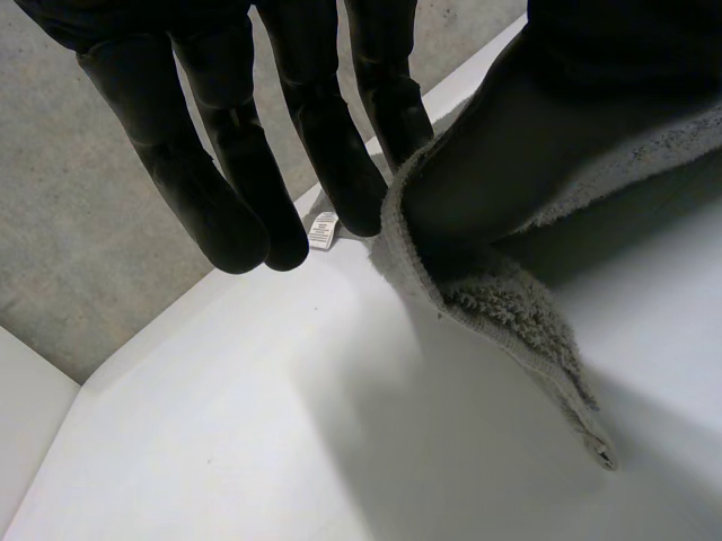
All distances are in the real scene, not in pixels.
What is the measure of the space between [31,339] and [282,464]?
57.4 centimetres

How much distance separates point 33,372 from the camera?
1.825 ft

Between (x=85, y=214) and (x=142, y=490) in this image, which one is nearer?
(x=142, y=490)

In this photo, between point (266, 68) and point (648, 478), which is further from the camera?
point (266, 68)

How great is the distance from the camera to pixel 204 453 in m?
0.25

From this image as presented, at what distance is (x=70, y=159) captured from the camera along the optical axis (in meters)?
0.56

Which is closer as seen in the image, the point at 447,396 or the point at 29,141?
the point at 447,396

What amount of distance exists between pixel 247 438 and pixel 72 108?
20.83 inches

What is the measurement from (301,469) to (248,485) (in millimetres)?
33

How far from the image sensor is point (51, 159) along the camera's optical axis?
1.830 ft

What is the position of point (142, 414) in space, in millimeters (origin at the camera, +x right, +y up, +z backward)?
(-180, -115, -361)

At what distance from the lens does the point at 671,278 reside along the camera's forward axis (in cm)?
15.2

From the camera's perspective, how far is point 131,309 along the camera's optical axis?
0.63 meters

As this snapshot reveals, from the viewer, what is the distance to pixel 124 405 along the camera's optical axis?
410 millimetres

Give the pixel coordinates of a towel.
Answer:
(496, 295)

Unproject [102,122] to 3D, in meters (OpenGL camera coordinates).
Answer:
(-0.336, 0.197, -0.567)

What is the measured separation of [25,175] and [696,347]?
689 mm

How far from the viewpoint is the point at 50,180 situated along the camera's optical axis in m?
0.56
